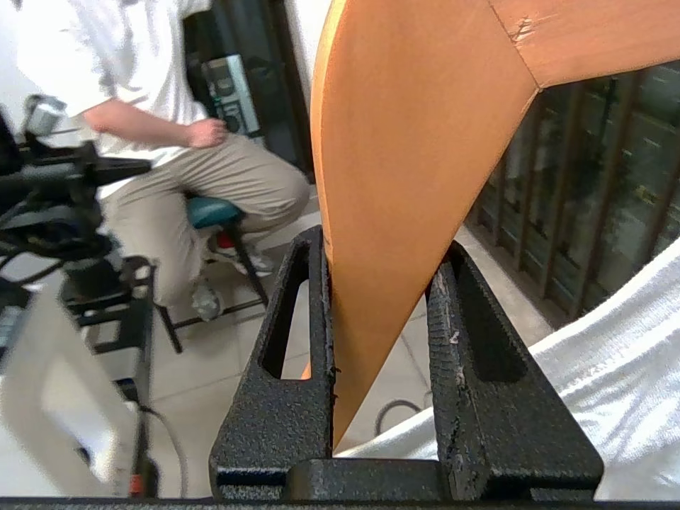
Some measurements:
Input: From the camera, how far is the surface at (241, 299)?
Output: 74.2 inches
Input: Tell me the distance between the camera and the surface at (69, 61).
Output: 44.2 inches
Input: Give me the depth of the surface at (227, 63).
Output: 65.7 inches
